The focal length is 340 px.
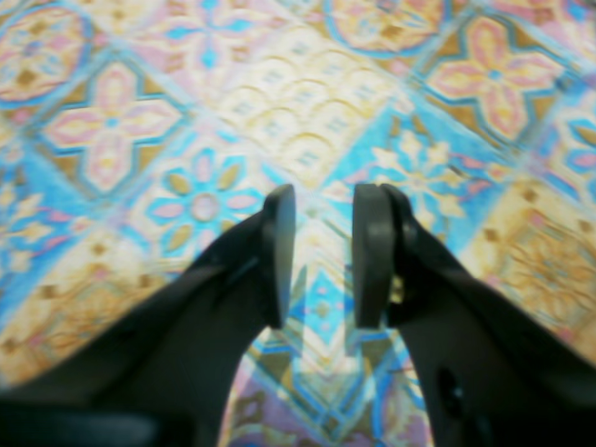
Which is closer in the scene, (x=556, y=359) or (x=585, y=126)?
(x=556, y=359)

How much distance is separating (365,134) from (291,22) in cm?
9.6

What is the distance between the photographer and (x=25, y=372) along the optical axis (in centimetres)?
18.8

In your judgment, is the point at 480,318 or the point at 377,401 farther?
the point at 377,401

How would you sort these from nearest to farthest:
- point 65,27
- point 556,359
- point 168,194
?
point 556,359
point 168,194
point 65,27

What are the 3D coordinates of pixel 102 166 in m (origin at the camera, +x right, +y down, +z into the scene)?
(-0.116, -0.034, 0.216)

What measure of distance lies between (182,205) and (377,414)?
151 millimetres

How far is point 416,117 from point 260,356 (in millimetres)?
159

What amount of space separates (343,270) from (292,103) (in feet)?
0.349

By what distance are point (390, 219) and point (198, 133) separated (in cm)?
15.9

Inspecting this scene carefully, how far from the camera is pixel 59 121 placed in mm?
230

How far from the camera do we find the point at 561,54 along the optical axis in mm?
188

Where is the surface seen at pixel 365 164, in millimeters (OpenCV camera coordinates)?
(39, -34, 191)

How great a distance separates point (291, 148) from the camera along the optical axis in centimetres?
20.0

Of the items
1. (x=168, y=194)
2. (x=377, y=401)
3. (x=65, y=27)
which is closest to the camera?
(x=377, y=401)

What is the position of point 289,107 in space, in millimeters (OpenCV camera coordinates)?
(-4, -70, 207)

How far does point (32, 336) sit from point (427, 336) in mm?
209

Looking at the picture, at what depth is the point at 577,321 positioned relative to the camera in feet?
0.497

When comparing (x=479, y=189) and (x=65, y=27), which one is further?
(x=65, y=27)

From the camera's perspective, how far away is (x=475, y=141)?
18.4 cm

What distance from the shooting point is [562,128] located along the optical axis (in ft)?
0.581

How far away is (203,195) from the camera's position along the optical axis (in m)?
0.200

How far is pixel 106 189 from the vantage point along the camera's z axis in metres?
0.211
